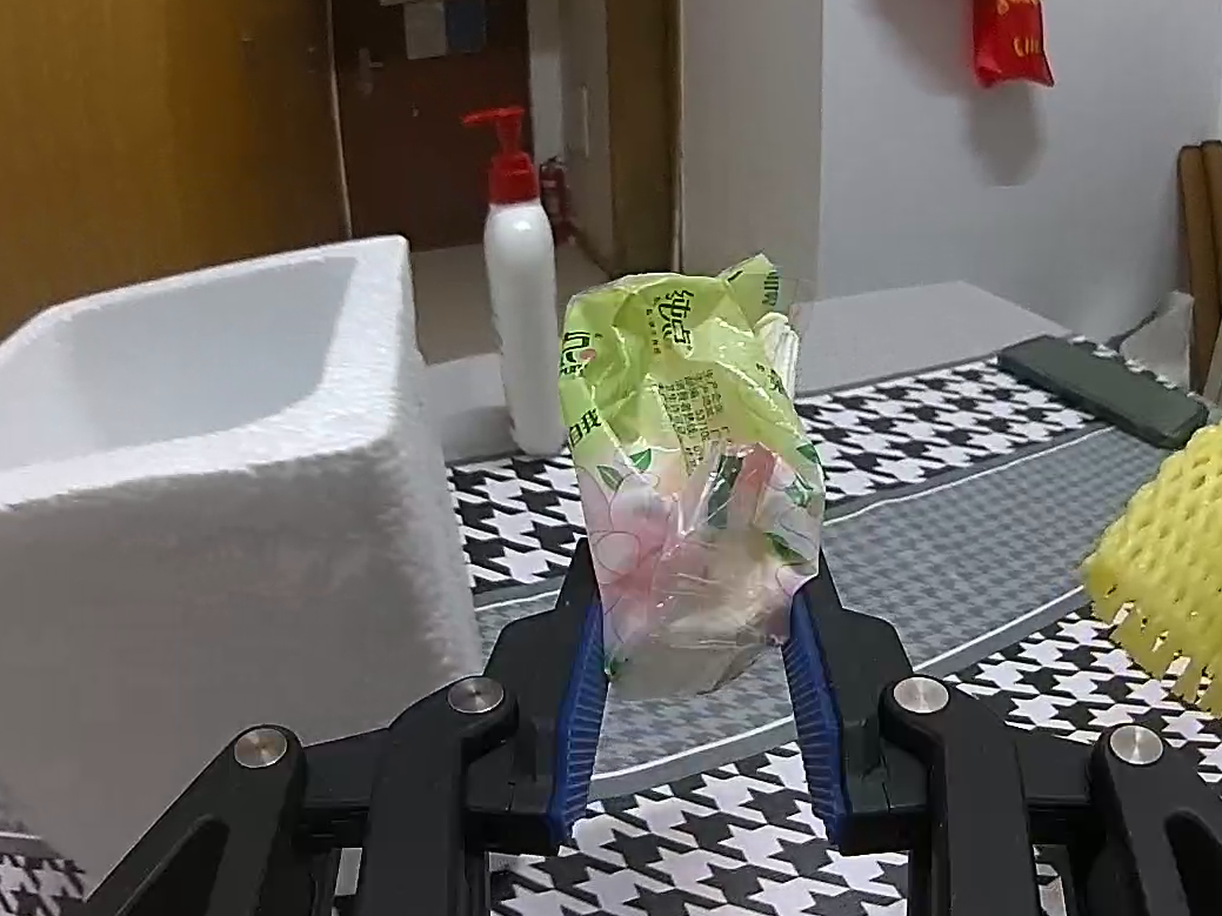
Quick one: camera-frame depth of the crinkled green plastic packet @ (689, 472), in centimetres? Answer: That's 11.1 centimetres.
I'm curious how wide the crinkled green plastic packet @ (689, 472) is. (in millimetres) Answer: 38 millimetres
